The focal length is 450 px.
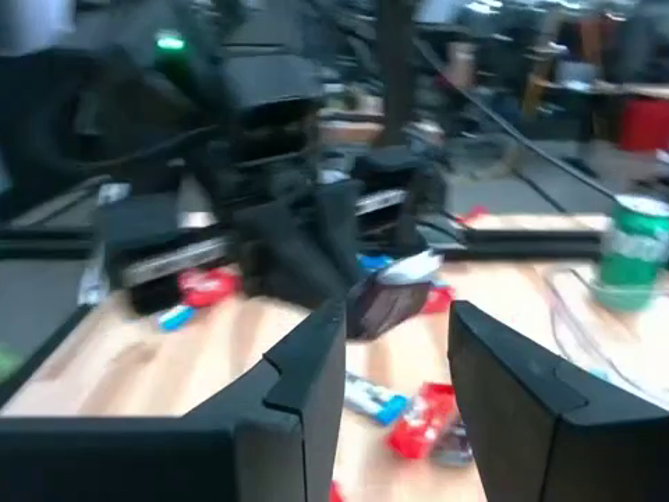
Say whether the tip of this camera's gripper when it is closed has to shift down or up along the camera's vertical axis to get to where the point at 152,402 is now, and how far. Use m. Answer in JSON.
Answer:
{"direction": "down", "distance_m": 0.107}

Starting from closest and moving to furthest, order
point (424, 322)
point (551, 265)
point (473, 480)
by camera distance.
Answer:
1. point (473, 480)
2. point (424, 322)
3. point (551, 265)

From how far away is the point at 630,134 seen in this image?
410.4 cm

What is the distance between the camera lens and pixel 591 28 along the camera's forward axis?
12.060ft

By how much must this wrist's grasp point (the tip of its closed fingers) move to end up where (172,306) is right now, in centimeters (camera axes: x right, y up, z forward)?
(-10.5, -1.2, 14.3)

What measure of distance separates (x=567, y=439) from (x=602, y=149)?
5.014m

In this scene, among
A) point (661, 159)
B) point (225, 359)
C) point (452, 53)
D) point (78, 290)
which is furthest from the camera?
point (661, 159)

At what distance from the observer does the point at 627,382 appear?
38.7cm

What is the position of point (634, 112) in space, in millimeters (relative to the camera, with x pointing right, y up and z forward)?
(2827, 1306, 4035)

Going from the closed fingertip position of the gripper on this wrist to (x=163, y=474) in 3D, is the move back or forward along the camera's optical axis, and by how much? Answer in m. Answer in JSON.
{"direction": "back", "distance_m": 0.073}

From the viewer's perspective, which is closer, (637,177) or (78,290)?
(78,290)

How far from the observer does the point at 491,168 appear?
384.3cm

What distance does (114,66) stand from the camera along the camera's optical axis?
23.9 cm

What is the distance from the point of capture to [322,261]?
0.224 meters

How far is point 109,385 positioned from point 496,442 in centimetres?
40.3

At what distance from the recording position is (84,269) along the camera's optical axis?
0.606 metres

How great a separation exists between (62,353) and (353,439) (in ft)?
0.969

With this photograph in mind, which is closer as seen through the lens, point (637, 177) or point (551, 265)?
point (551, 265)

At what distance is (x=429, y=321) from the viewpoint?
48.4 cm

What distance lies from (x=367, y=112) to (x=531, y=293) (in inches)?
48.99

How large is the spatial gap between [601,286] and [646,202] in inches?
4.08

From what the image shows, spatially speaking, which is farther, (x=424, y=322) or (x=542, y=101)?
(x=542, y=101)

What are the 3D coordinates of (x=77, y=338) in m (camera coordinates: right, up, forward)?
(-0.255, -0.087, 0.467)

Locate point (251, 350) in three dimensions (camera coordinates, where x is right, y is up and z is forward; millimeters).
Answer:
(-79, -96, 444)

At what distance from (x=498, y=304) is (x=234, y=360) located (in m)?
0.298

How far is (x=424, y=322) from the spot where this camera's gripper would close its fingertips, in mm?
389

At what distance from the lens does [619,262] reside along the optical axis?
0.470m
